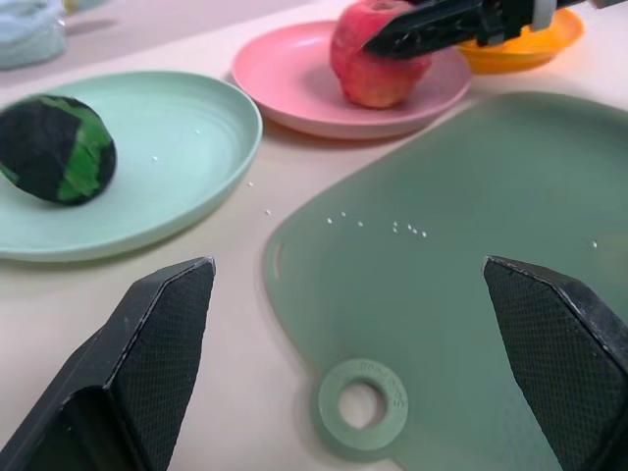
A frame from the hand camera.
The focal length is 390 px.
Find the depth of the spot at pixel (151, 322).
0.068 m

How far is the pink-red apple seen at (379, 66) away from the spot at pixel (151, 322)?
0.261 m

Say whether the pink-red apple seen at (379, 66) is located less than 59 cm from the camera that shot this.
Yep

